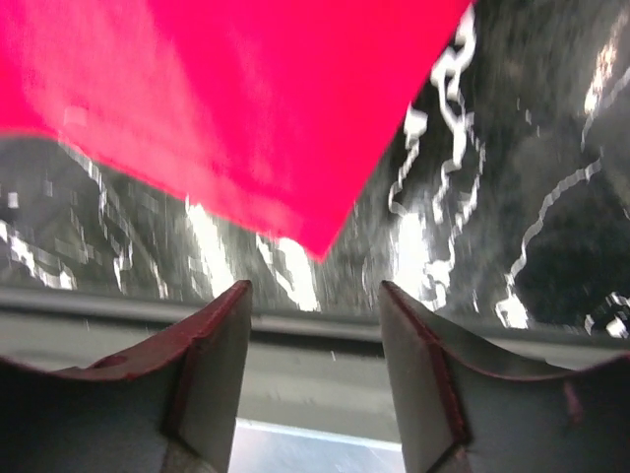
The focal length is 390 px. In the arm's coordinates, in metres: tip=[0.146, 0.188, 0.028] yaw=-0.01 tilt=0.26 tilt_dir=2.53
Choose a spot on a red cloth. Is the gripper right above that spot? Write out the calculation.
Red cloth: pixel (257, 108)
Where the gripper would land: (326, 247)
Offset right in the image ≈ -0.023 m
Offset up in the image ≈ 0.063 m
Image right, in the arm's axes = (cos(yaw), sin(yaw)) = (cos(-0.01), sin(-0.01)) = (1.000, -0.010)
Image up, in the arm's axes = (-sin(yaw), cos(yaw)) = (0.010, 1.000)
Move = offset right · image right + offset up · image up = -0.023 · (1.000, -0.010) + 0.063 · (0.010, 1.000) = (-0.022, 0.063) m
New position = tip + move = (0.146, 0.188) + (-0.022, 0.063) = (0.124, 0.251) m
Length of the move = √((-0.022)² + 0.063²) = 0.067 m
Lined up (within 0.02 m)? 0.067 ≥ 0.02, so no
